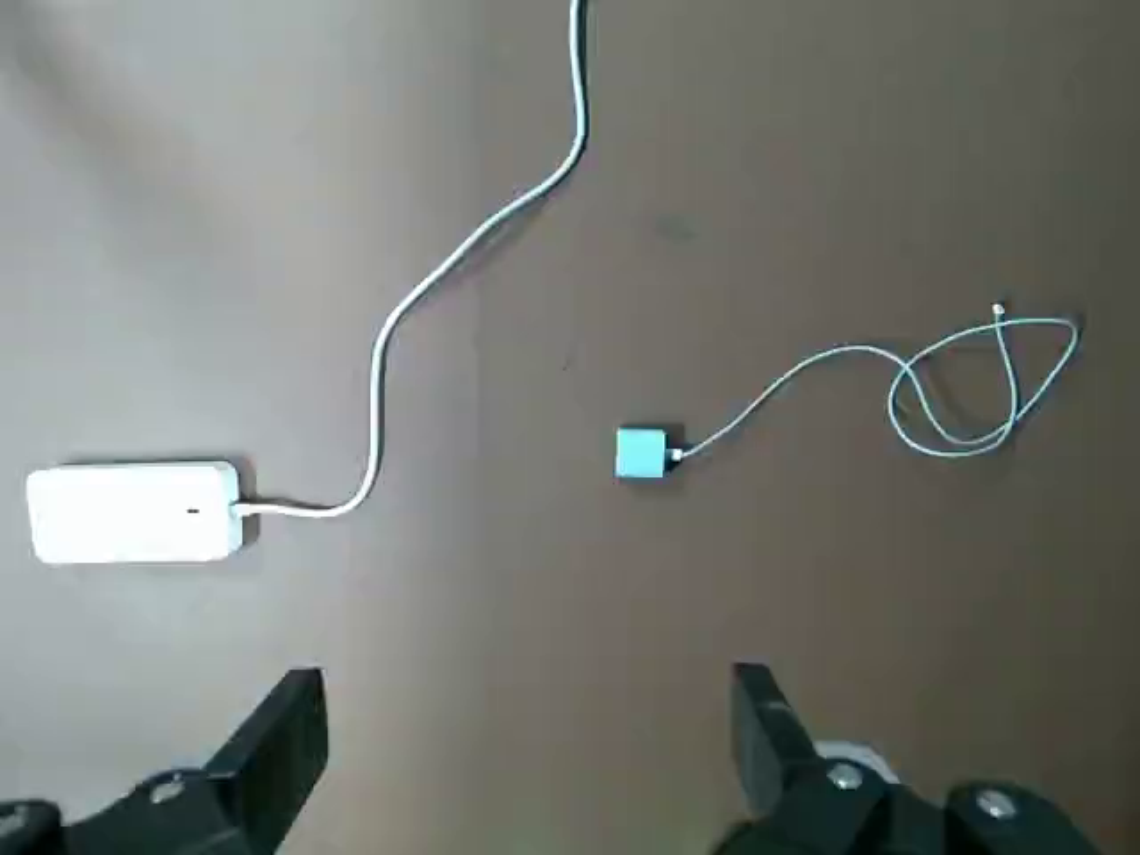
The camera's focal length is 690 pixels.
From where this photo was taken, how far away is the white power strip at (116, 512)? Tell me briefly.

Close to 62.3 centimetres.

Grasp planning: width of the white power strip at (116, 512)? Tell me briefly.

8.9 centimetres, roughly.

